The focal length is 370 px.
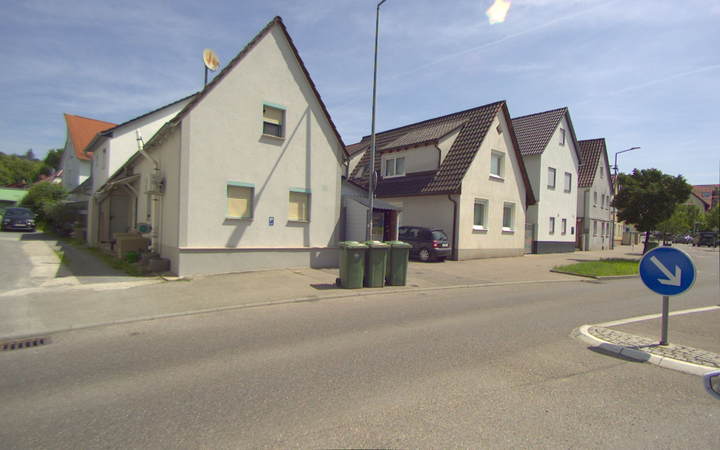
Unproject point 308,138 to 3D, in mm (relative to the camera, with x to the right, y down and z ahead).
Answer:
(-1708, -2688, 11602)

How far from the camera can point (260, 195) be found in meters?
10.6

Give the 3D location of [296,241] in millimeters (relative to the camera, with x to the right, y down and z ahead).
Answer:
(-2059, 415, 11399)

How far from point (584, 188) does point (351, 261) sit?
2651cm

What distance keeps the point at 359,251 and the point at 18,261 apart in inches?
359

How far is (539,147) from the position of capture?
22.2m

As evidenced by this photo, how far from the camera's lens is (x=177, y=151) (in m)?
9.18

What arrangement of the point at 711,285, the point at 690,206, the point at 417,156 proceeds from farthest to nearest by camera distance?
1. the point at 690,206
2. the point at 417,156
3. the point at 711,285

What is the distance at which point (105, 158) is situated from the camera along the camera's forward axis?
58.6 ft

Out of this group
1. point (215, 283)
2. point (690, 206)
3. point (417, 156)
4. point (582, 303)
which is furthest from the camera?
point (690, 206)

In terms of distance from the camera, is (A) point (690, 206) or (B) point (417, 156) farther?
(A) point (690, 206)

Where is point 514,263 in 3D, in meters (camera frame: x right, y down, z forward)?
(5.94, 1.34, 14.45)

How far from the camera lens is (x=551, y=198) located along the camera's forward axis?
2369cm

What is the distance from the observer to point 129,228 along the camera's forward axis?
14222 millimetres

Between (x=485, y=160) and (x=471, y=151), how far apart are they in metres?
1.47

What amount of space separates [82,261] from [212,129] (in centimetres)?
534

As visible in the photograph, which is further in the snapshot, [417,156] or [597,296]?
[417,156]

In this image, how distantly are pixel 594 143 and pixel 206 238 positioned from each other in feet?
104

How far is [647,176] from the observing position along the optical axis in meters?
18.7

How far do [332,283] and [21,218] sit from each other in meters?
25.2

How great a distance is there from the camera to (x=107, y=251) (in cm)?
1255

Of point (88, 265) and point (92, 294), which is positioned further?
point (88, 265)

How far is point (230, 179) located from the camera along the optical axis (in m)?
10.0
